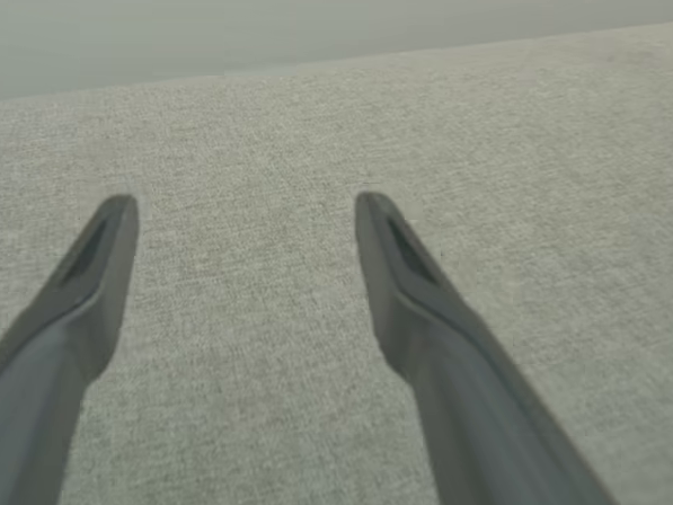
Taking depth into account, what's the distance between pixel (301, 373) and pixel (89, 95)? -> 200mm
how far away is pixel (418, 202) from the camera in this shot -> 202mm
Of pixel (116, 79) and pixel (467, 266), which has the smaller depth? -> Pixel (467, 266)
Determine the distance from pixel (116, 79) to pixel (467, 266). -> 413mm
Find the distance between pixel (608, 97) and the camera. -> 286mm
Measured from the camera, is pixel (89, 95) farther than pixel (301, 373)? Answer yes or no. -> Yes
